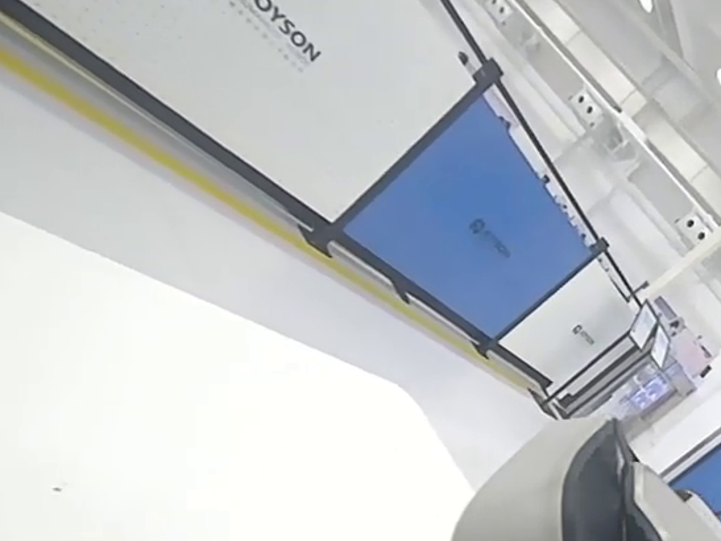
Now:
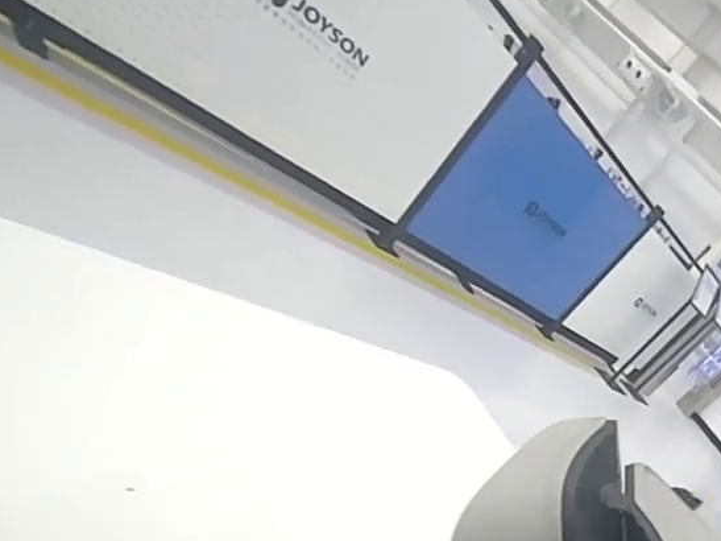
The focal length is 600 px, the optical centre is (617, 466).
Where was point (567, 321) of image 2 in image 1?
[504, 340]
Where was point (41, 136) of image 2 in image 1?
out of view
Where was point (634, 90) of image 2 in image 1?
[584, 124]
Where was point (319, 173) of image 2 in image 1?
[252, 162]
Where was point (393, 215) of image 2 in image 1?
[330, 215]
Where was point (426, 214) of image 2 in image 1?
[365, 218]
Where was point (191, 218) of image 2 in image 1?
[103, 191]
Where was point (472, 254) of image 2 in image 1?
[411, 264]
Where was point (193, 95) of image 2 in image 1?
[120, 64]
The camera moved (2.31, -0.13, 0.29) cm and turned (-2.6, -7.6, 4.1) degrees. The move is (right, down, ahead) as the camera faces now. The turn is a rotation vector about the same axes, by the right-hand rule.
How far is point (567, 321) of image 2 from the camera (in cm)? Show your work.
In image 1: (504, 340)
Lens distortion: small
Corrected for the turn = (504, 340) rotated by (2.6, 7.6, -4.1) degrees = (575, 319)
Shift in x = 575 - 567 = 8 px, too small to triangulate
Depth by eye ≈ 373.4 cm
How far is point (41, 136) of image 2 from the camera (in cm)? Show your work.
In image 1: out of view, so can't triangulate
Depth by eye ≈ 149.1 cm
